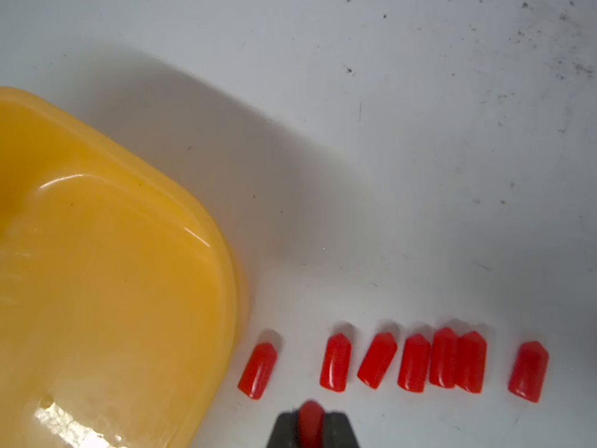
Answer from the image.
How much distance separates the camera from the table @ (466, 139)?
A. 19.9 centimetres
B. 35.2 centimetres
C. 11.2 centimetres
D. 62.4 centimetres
A. 19.9 centimetres
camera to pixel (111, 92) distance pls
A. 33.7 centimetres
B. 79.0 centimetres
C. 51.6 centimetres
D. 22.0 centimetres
D. 22.0 centimetres
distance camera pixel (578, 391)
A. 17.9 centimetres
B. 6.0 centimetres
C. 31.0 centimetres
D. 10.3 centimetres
A. 17.9 centimetres
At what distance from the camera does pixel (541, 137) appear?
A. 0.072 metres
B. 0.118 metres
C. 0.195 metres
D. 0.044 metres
C. 0.195 metres
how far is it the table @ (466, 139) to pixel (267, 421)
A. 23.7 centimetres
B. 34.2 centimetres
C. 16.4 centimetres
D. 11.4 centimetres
C. 16.4 centimetres
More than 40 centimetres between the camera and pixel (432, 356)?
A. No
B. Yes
A. No
